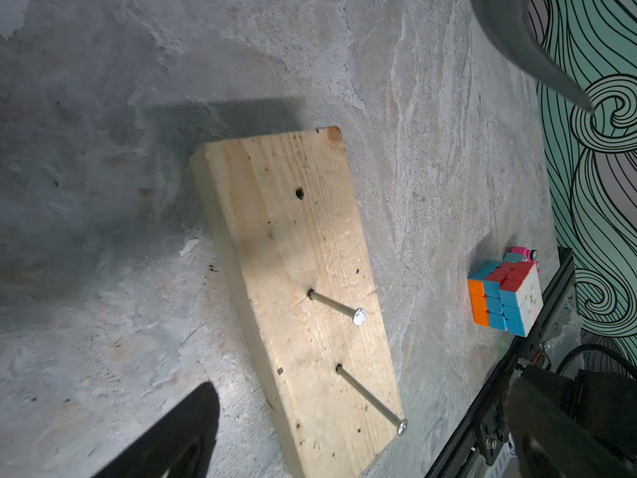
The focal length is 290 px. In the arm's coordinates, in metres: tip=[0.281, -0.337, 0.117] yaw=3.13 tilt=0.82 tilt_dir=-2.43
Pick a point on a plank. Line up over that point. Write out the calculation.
Plank: at (289, 235)
Where the gripper would land: (281, 338)
Error right in the image: about 0.002 m
Error up in the image: about 0.049 m
Image right, in the arm's axes = (cos(yaw), sin(yaw)) = (cos(3.13), sin(3.13)) = (-1.000, 0.012)
Image up, in the arm's axes = (-sin(yaw), cos(yaw)) = (-0.012, -1.000)
Move = error right * image right + error up * image up = 0.002 * (-1.000, 0.012) + 0.049 * (-0.012, -1.000) = (-0.003, -0.049) m
Target = tip + move = (0.281, -0.337) + (-0.003, -0.049) = (0.278, -0.386) m
Distance to move = sqrt((-0.003)^2 + (-0.049)^2) = 0.049 m
Already lined up (within 0.02 m)? 0.049 >= 0.02, so no
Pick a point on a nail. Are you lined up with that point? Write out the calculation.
Nail: at (380, 406)
Where the gripper would land: (281, 338)
Error right in the image: about 0.051 m
Error up in the image: about -0.042 m
Image right, in the arm's axes = (cos(yaw), sin(yaw)) = (cos(3.13), sin(3.13)) = (-1.000, 0.012)
Image up, in the arm's axes = (-sin(yaw), cos(yaw)) = (-0.012, -1.000)
Move = error right * image right + error up * image up = 0.051 * (-1.000, 0.012) + (-0.042) * (-0.012, -1.000) = (-0.050, 0.043) m
Target = tip + move = (0.281, -0.337) + (-0.050, 0.043) = (0.231, -0.294) m
Distance to move = sqrt((-0.050)^2 + 0.043^2) = 0.066 m
Lined up (within 0.02 m)? 0.066 >= 0.02, so no
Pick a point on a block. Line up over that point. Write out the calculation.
Block: at (495, 320)
Where the gripper would land: (281, 338)
Error right in the image: about 0.252 m
Error up in the image: about -0.035 m, after correcting for the viewing angle (in raw pixels, the point is above the landing spot)
Image right, in the arm's axes = (cos(yaw), sin(yaw)) = (cos(3.13), sin(3.13)) = (-1.000, 0.012)
Image up, in the arm's axes = (-sin(yaw), cos(yaw)) = (-0.012, -1.000)
Move = error right * image right + error up * image up = 0.252 * (-1.000, 0.012) + (-0.035) * (-0.012, -1.000) = (-0.252, 0.038) m
Target = tip + move = (0.281, -0.337) + (-0.252, 0.038) = (0.029, -0.299) m
Distance to move = sqrt((-0.252)^2 + 0.038^2) = 0.255 m
Already lined up (within 0.02 m)? 0.255 >= 0.02, so no
